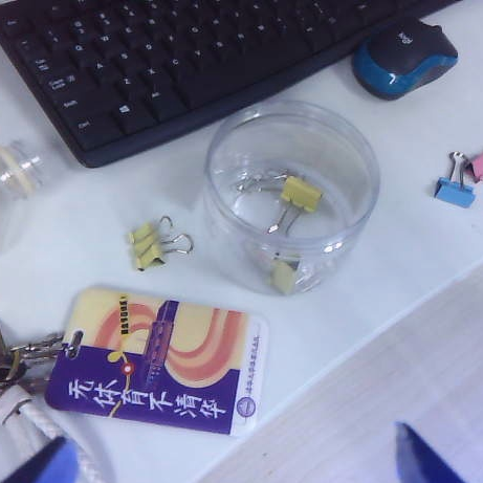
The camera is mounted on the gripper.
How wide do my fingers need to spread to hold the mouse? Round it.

2 inches

